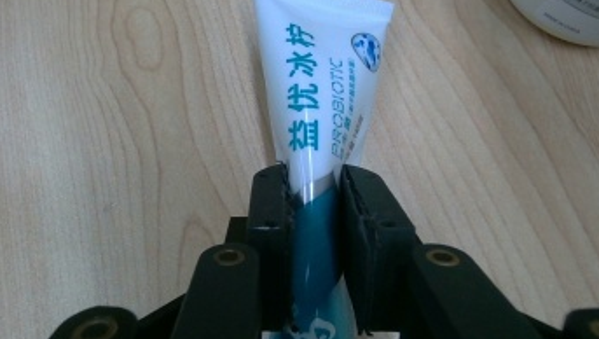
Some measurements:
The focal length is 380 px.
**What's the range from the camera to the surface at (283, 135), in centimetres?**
9.6

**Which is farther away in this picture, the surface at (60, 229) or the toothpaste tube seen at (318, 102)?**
surface at (60, 229)

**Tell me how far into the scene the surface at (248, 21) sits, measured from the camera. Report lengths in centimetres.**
13.2

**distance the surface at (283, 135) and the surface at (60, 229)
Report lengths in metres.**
0.080

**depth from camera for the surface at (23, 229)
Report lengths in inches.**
4.5

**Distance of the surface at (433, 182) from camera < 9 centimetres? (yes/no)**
No

